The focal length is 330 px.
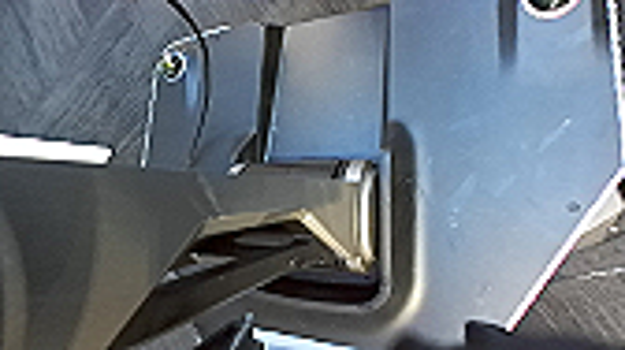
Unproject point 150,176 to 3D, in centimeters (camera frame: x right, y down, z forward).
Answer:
(-5.9, 0.0, 12.6)

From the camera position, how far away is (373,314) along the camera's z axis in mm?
382

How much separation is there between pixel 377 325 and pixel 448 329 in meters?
0.077

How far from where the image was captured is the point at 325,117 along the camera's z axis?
1.563 ft

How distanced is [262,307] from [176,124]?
0.337 meters

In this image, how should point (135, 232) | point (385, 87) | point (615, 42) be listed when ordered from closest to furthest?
point (135, 232)
point (615, 42)
point (385, 87)

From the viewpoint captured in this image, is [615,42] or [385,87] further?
[385,87]

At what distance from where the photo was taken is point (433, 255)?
1.222ft

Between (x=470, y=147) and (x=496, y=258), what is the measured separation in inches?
4.90

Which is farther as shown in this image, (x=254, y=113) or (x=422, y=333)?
(x=254, y=113)

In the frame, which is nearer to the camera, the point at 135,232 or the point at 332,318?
the point at 135,232

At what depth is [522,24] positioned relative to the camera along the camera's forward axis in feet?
1.178

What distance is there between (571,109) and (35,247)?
0.433 m

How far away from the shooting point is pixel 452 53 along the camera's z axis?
1.275 ft

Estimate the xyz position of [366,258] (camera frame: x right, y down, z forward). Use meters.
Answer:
(0.066, 0.085, 0.340)

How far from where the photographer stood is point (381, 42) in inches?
18.58

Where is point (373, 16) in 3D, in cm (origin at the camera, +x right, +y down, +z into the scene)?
(10.7, -24.4, 49.1)

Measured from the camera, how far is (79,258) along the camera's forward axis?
0.325ft

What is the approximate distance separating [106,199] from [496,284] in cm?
37.6

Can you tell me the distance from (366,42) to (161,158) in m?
0.392

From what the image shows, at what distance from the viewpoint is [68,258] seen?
0.096m

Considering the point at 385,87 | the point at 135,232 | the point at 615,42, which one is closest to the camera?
the point at 135,232

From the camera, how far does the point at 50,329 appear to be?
91mm
